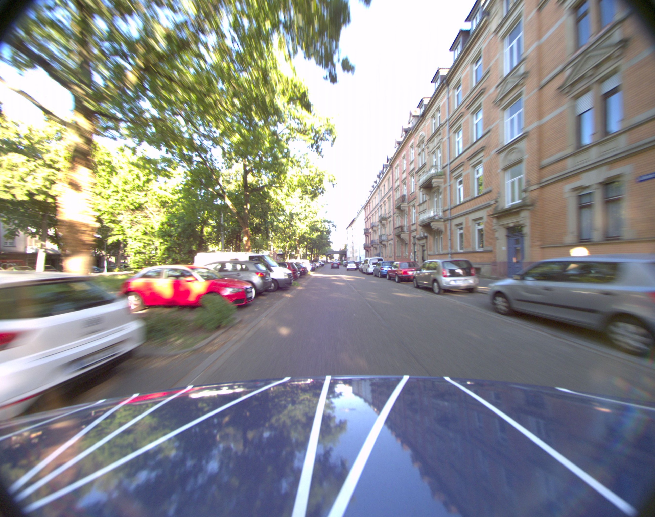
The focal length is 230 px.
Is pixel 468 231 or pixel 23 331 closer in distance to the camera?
pixel 23 331

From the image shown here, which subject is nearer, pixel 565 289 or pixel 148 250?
pixel 565 289

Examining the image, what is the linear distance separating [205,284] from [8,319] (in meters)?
4.92

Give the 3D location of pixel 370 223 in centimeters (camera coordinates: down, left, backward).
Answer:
(-904, -1018, -5581)

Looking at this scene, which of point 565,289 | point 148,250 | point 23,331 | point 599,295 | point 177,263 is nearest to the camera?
point 23,331

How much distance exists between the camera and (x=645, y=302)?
3246 mm

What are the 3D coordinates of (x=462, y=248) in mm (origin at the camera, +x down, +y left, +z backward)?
(-989, -10412, -17916)

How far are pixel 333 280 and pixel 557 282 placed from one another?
15.0 meters

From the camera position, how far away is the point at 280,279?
11.5 metres

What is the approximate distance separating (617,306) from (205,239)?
980 inches

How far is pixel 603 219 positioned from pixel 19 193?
115 ft

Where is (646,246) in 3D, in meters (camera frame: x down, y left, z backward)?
(-0.46, -9.70, -7.02)

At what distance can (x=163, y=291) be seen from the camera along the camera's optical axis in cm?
671

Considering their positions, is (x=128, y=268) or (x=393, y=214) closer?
(x=128, y=268)

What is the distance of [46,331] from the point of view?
2.18 metres

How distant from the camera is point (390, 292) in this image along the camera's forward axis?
11.1 m

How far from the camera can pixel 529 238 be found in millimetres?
10948

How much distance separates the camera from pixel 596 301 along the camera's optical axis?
3.80 metres

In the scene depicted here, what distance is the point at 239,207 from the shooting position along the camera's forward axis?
17711 millimetres

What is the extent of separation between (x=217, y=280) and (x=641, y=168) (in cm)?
1396

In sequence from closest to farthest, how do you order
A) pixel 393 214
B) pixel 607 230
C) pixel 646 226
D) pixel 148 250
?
pixel 646 226
pixel 607 230
pixel 148 250
pixel 393 214

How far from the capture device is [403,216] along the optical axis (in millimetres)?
30570

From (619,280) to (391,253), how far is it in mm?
34220
